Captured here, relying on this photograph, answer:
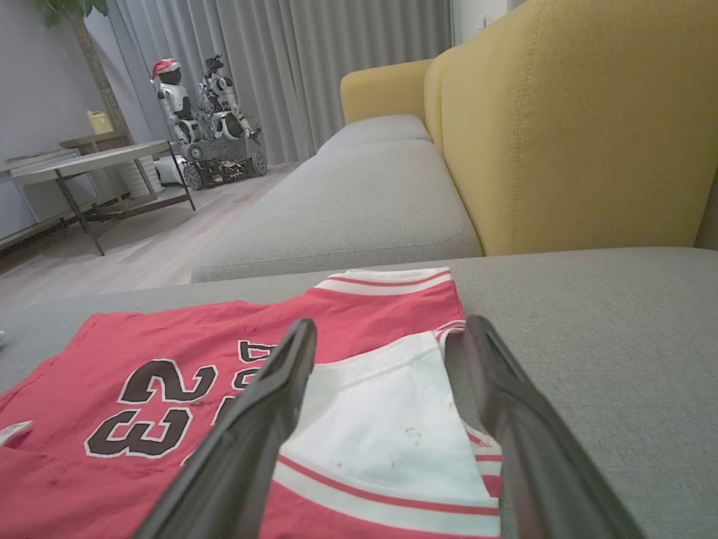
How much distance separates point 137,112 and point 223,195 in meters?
1.660

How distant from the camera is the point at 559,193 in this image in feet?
1.685

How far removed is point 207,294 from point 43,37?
3.588 metres

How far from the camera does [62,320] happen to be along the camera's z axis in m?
0.505

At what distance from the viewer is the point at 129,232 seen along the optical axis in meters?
2.389

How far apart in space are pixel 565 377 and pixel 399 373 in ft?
0.399

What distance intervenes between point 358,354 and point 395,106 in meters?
2.773

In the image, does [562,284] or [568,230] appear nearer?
[562,284]

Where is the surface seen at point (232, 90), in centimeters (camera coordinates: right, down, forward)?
(-107.1, -151.7, 331.3)

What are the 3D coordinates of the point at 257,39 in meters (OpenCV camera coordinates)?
(-0.902, -2.057, 3.497)

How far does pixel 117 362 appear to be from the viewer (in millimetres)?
359

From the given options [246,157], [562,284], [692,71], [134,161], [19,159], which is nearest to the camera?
[562,284]

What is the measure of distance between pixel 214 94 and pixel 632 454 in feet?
12.417

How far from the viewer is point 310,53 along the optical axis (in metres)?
3.503

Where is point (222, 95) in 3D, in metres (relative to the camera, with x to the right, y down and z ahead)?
(-1.153, -1.472, 3.313)

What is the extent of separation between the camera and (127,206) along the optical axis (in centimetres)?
273.6

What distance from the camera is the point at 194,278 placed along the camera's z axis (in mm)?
723

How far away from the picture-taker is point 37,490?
0.766 ft

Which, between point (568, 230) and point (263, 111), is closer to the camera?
point (568, 230)

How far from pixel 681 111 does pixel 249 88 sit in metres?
3.851

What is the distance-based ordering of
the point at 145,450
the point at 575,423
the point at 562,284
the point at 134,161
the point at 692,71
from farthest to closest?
the point at 134,161 → the point at 692,71 → the point at 562,284 → the point at 145,450 → the point at 575,423

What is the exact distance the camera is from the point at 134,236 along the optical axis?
2275mm

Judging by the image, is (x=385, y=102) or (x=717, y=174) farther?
(x=385, y=102)
